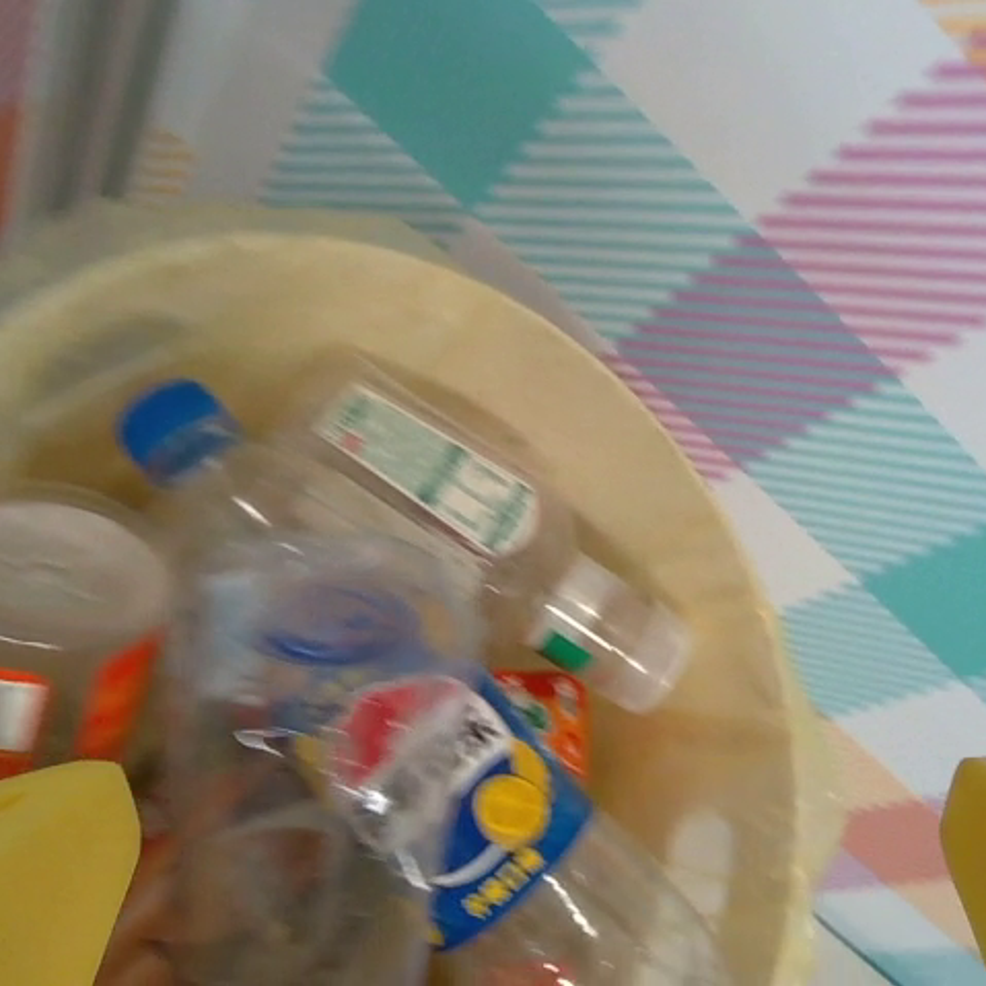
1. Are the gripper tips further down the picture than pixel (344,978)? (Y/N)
N
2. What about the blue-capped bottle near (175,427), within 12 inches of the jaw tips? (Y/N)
Y
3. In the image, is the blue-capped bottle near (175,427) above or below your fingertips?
above
